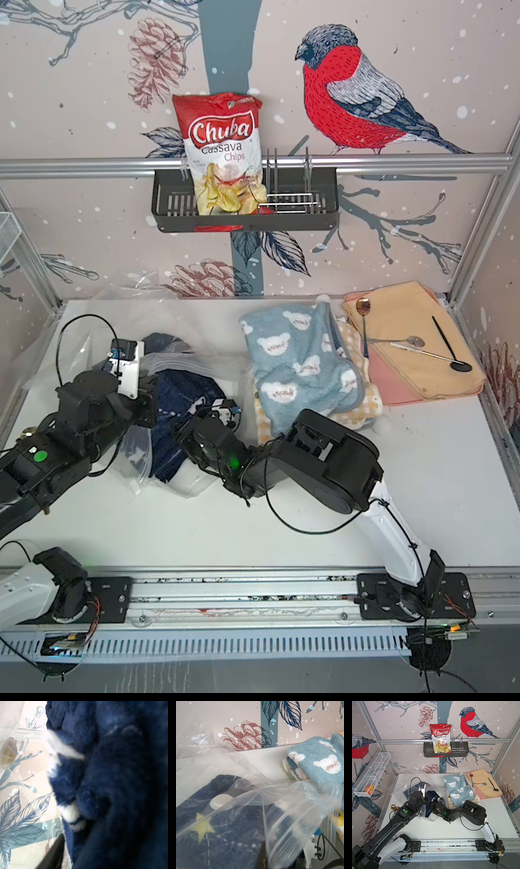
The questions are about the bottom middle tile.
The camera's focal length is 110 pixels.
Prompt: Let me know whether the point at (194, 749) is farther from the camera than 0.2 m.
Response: yes

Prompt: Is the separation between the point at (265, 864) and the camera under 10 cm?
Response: yes

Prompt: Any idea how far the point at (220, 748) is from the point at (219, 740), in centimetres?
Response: Around 3.5 cm, point to point.

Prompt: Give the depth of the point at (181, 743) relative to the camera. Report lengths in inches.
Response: Roughly 20.1 in.

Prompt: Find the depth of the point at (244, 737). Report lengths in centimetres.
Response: Estimated at 55.1 cm.

